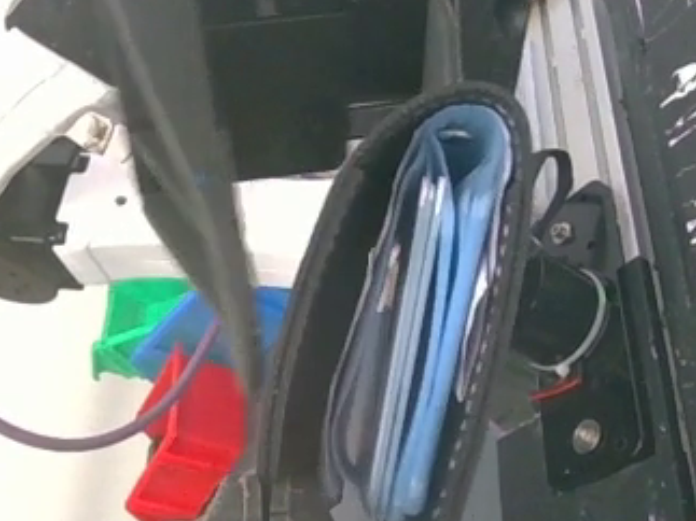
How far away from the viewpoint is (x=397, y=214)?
143mm

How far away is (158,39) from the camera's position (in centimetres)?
20.4

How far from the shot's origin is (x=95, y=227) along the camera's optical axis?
52.0 centimetres

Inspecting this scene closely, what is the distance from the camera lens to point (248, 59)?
24.1cm

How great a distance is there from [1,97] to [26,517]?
4.526 feet

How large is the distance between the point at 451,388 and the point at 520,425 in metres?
0.475

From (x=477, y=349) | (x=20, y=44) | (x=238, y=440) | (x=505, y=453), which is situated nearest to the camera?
(x=477, y=349)

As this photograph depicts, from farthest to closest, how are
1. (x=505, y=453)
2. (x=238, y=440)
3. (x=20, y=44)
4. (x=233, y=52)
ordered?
1. (x=238, y=440)
2. (x=505, y=453)
3. (x=20, y=44)
4. (x=233, y=52)

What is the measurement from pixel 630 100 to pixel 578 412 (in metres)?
0.215

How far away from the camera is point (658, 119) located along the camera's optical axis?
0.607 metres

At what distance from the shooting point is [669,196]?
56.7 cm

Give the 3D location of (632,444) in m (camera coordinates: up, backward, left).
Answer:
(-0.100, -0.508, -0.153)

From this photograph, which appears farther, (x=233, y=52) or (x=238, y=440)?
(x=238, y=440)

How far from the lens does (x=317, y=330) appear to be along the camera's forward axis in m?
0.139

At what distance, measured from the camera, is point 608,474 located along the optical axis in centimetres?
51.6

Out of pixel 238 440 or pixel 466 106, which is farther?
pixel 238 440

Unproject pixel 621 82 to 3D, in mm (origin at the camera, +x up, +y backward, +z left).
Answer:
(116, -654, -181)

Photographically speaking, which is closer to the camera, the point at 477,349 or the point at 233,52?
the point at 477,349

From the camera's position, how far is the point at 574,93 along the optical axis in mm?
694

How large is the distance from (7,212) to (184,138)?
0.345 meters

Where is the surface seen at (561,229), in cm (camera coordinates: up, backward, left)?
(1.9, -63.6, -14.0)

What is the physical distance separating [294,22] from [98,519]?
1184mm

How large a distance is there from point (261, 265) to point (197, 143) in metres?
0.329
